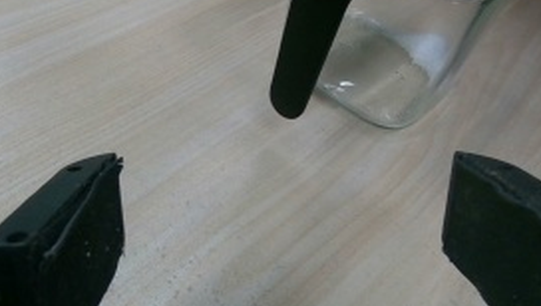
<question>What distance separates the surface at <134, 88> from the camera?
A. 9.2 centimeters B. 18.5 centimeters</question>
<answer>B</answer>
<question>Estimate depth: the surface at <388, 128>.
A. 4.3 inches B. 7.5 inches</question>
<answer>B</answer>
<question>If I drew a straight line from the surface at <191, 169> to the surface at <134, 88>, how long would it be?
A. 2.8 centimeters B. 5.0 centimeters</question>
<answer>B</answer>
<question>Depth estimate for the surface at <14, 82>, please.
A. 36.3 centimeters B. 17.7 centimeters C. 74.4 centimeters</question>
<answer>B</answer>
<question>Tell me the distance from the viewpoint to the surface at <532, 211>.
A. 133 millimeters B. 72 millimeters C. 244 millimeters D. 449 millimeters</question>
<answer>B</answer>
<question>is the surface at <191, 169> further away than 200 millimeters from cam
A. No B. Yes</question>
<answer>A</answer>
